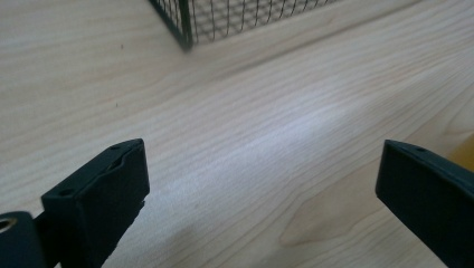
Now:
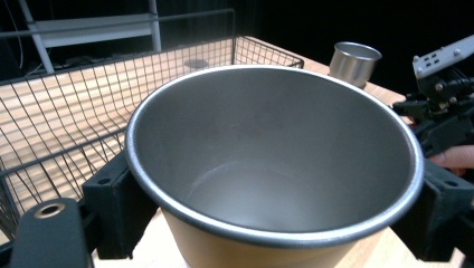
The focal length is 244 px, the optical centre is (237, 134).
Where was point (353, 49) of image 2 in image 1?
out of view
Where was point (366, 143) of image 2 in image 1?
out of view
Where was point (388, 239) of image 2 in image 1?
out of view
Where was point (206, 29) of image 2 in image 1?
out of view
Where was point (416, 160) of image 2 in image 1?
moved
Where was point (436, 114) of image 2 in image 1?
out of view
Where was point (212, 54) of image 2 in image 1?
out of view
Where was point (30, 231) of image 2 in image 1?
on the gripper
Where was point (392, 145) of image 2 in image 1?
moved
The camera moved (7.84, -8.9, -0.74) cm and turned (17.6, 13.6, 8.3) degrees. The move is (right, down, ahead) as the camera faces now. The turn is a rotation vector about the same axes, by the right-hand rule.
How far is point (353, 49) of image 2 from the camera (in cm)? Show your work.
In image 1: out of view, so can't triangulate
Depth ≈ 44.0 cm
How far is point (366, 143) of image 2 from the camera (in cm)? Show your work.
In image 1: out of view, so can't triangulate
Depth ≈ 8.2 cm
